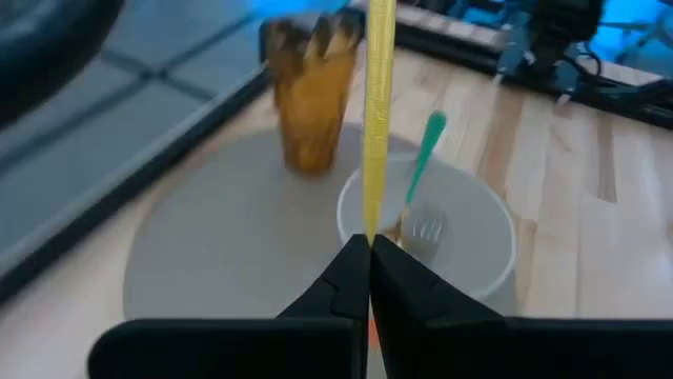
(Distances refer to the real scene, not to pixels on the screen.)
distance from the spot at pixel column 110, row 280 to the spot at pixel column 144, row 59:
218.1cm
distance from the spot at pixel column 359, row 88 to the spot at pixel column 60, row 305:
45.1cm
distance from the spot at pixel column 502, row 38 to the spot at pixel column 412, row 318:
74.3cm
